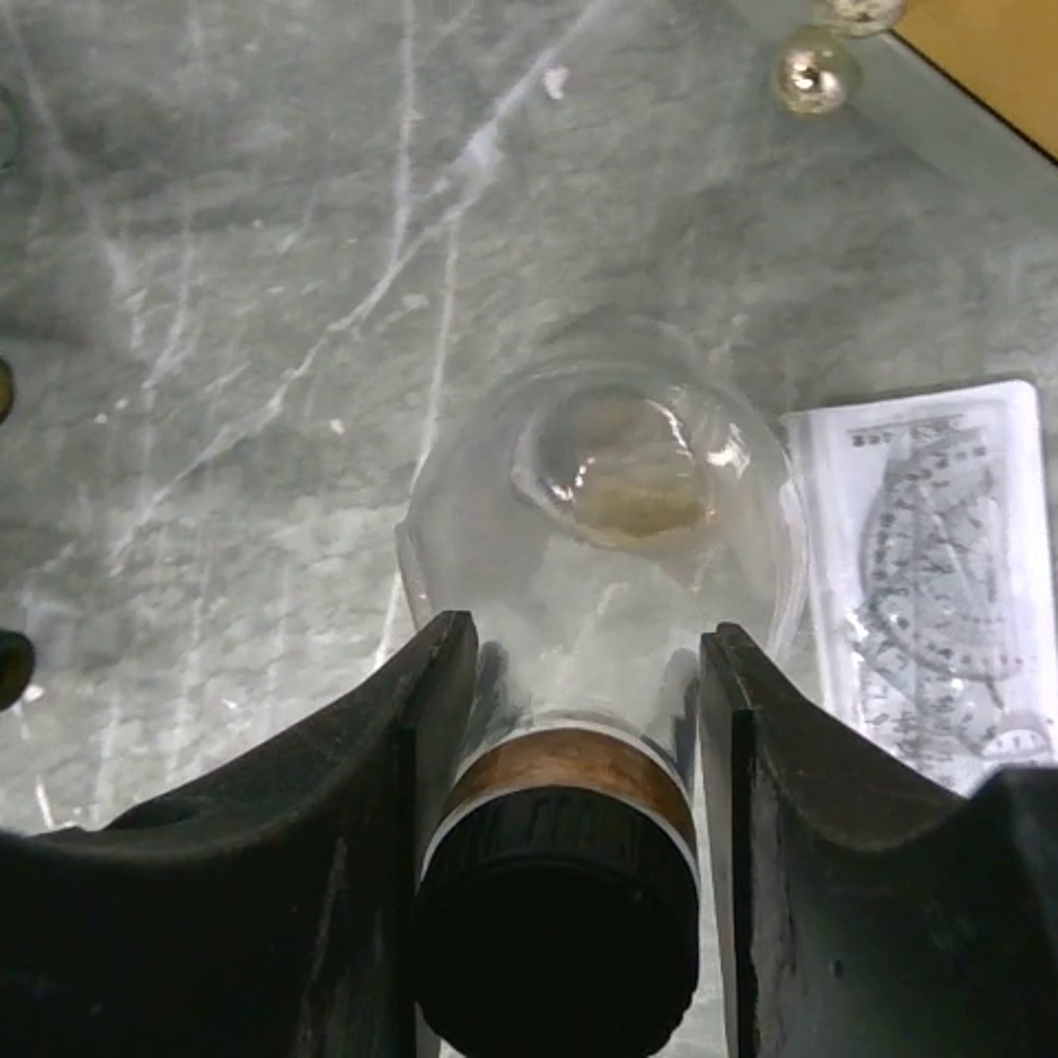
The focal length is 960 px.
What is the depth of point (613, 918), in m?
0.091
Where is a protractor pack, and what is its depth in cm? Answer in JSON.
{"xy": [940, 576], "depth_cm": 33.2}
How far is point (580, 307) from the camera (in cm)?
32.9
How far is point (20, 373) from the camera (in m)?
0.358
